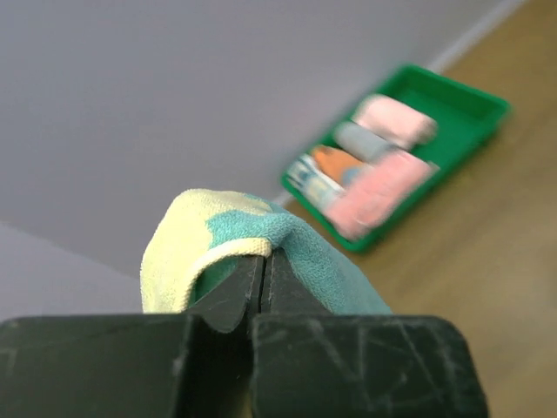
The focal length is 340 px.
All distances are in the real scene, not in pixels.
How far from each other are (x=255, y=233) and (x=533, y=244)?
538mm

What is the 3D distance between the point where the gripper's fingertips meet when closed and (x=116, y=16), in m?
0.429

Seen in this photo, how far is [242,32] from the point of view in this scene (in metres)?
0.509

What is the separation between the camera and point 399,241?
599 millimetres

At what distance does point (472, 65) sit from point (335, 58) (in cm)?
32.0

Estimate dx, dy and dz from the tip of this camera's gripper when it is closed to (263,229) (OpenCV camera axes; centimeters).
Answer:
(-0.1, -1.0, -1.6)

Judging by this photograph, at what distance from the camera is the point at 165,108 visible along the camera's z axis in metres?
0.520

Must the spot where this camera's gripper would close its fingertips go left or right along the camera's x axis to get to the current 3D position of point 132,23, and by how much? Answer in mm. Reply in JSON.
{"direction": "left", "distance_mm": 186}

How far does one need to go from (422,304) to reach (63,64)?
0.605 m

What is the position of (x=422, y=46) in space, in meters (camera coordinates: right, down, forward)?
(0.297, -0.351, 0.709)

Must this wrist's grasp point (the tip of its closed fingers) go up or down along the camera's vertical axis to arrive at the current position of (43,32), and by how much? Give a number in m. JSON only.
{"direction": "up", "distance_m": 0.229}

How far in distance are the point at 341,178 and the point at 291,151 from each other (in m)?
0.130

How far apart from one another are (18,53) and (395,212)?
0.555m

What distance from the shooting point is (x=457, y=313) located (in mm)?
505

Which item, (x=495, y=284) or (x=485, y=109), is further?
(x=485, y=109)

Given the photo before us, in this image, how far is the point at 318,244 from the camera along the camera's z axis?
150 millimetres

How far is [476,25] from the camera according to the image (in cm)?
74.5

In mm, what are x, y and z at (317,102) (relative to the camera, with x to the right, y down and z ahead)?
(70, -217, 661)

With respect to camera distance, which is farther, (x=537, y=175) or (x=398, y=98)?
(x=398, y=98)

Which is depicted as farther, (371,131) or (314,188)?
(371,131)

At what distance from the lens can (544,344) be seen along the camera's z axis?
0.442 m

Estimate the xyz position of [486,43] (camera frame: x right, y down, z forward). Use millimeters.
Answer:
(442, -366, 725)

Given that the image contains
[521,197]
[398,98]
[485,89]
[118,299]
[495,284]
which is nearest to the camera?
[495,284]

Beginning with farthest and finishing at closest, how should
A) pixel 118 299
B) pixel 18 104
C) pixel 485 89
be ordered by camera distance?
pixel 485 89, pixel 118 299, pixel 18 104

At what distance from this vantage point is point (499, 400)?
43.5 cm

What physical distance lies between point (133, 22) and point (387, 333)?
51.7cm

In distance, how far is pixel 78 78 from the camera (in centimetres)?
44.0
